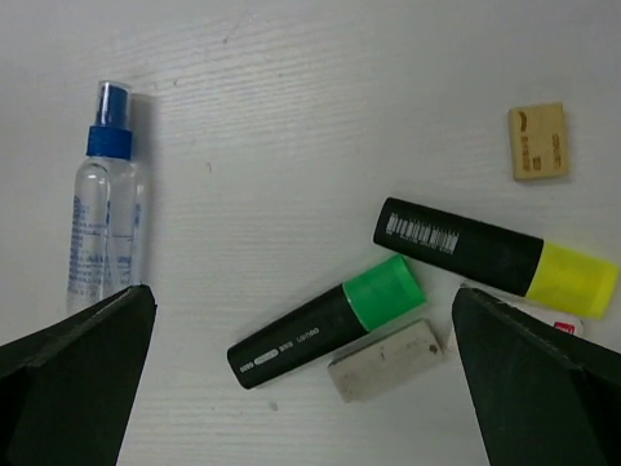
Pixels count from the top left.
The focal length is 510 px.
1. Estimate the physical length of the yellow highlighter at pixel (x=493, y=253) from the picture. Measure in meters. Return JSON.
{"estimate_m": 0.104}
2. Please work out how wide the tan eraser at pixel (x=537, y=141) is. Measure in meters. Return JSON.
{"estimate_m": 0.024}
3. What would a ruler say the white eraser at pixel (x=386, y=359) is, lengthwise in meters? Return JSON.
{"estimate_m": 0.053}
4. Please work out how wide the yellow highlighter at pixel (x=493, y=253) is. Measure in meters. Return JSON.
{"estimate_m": 0.026}
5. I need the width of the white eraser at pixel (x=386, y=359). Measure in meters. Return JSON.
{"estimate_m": 0.023}
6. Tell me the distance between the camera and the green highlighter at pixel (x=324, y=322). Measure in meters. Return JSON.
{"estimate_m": 0.244}
